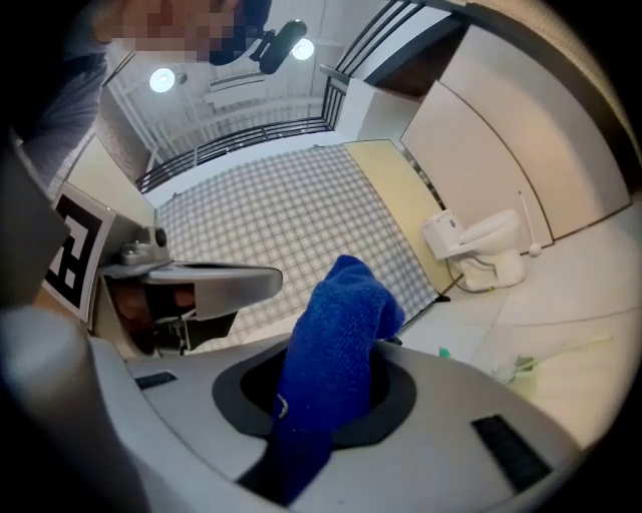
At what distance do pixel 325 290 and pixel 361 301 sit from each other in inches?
0.85

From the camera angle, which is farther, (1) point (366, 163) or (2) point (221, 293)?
(1) point (366, 163)

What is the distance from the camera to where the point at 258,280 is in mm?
120

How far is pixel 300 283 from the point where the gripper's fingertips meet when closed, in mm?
820

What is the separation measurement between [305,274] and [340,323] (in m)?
0.867

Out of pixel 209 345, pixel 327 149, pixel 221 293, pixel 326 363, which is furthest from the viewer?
pixel 327 149

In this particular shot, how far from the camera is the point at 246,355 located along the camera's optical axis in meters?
0.066

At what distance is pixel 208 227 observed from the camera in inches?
36.25

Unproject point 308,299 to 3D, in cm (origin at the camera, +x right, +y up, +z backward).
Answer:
(-7.4, -25.6, -89.3)

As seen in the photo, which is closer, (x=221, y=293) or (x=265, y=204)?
(x=221, y=293)

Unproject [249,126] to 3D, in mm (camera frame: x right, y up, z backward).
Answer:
(-1318, 2402, -2130)

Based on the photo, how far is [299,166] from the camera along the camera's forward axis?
1.145 m

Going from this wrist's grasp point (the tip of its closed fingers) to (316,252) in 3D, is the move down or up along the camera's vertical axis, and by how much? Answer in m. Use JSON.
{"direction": "up", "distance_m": 0.077}

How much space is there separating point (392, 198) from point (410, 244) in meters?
0.432

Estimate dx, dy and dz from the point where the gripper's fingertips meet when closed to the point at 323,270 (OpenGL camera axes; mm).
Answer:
(24, -31, -849)

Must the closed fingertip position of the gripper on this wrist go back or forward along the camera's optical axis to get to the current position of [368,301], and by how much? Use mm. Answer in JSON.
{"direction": "back", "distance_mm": 25}

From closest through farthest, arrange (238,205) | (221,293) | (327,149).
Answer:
1. (221,293)
2. (238,205)
3. (327,149)

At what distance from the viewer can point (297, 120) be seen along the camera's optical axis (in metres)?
2.405

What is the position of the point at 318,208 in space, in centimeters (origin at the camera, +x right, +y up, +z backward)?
(-1.7, 34.6, -106.6)

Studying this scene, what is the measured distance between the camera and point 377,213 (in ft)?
3.721

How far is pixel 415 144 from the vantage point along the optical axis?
129.3cm

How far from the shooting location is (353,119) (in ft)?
5.934

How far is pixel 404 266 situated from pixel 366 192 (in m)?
0.661

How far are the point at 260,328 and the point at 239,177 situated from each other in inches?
44.01

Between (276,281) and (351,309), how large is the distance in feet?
0.275

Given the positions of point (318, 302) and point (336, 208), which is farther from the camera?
point (336, 208)

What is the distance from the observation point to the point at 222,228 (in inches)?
36.66
